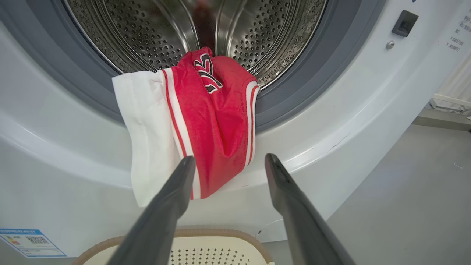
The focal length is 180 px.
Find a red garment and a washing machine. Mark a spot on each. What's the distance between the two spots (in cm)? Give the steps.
Red garment: at (211, 87), depth ≈ 19.5 cm
Washing machine: at (350, 61), depth ≈ 19.3 cm
Offset in the image plane ≈ 15.4 cm
Depth offset = 19.5 − 19.3 = 0.2 cm
Total distance = √(offset in the image plane² + depth offset²) = √(15.4² + 0.2²) = 15.4 cm
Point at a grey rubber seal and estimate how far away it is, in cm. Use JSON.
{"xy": [36, 20], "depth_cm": 12.7}
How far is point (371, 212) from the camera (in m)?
0.543
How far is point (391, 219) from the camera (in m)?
0.533
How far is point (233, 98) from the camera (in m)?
0.184
